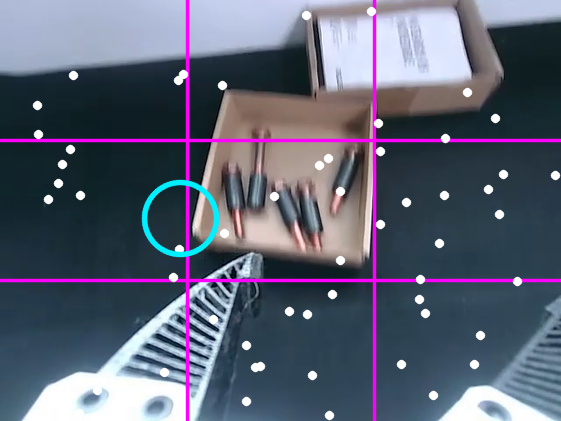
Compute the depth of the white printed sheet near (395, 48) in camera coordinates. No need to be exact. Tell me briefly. Depth: 17 inches.
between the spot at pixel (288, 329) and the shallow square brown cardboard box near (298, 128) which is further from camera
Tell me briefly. Looks like the shallow square brown cardboard box near (298, 128).
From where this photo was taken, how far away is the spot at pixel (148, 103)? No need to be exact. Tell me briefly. It's 19 inches away.
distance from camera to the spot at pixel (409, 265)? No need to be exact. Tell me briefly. That's 15 inches.
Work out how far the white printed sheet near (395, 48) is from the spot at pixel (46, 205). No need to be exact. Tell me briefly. Just about 17 inches.
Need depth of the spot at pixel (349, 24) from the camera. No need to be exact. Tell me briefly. 18 inches, roughly.
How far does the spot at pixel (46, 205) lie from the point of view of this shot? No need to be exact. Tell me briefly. The spot at pixel (46, 205) sits about 18 inches away.
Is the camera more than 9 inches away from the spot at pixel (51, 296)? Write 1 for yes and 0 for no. 1
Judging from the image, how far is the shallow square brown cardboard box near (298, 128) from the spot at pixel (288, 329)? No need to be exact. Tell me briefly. It comes to 9 inches.
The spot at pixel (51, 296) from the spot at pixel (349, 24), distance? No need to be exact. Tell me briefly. The distance is about 17 inches.
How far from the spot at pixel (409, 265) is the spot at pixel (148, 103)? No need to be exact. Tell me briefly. approx 14 inches
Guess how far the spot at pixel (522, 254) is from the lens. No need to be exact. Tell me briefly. About 14 inches from the camera.
